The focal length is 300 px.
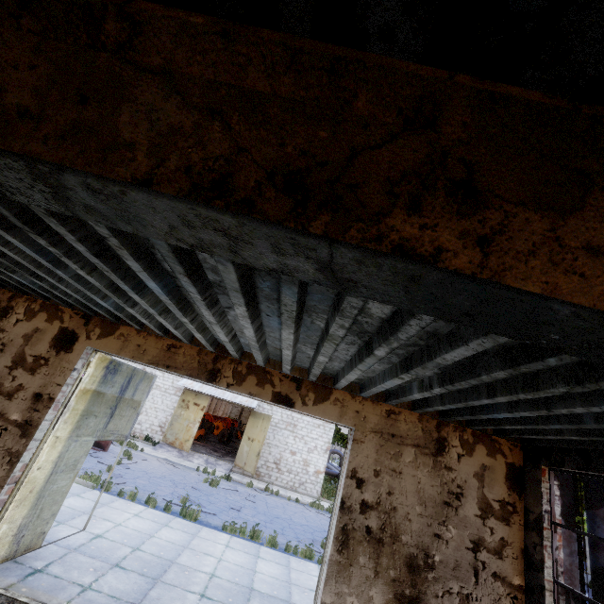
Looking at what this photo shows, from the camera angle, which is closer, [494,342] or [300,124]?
[300,124]

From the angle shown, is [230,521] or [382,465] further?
[230,521]

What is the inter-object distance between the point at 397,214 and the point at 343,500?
588cm

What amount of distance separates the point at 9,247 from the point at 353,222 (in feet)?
15.7

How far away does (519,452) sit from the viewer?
5750 mm

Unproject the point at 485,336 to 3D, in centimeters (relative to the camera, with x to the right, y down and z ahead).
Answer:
(135, 25, 222)

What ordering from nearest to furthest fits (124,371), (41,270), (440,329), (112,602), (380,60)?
1. (380,60)
2. (440,329)
3. (41,270)
4. (112,602)
5. (124,371)

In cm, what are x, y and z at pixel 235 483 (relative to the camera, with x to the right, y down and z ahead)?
(-396, 1080, 1795)

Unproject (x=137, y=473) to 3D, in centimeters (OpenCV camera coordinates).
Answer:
(-757, 787, 1388)

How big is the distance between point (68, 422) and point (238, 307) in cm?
548

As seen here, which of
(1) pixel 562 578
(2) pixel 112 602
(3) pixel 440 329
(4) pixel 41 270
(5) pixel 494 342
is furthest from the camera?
(2) pixel 112 602

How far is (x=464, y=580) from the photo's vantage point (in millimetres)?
4941

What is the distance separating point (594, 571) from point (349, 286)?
34.9 feet

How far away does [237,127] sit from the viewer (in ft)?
2.50

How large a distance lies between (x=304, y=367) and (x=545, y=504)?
463 cm

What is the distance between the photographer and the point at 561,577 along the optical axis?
15.3 feet

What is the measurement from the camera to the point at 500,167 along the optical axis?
2.38ft

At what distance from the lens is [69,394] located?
5.96 meters

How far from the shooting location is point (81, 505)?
892cm

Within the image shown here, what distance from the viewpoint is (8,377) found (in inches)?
228

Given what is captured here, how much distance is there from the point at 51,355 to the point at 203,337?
11.1 feet

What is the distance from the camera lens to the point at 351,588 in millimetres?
4828

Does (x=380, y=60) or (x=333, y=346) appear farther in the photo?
(x=333, y=346)
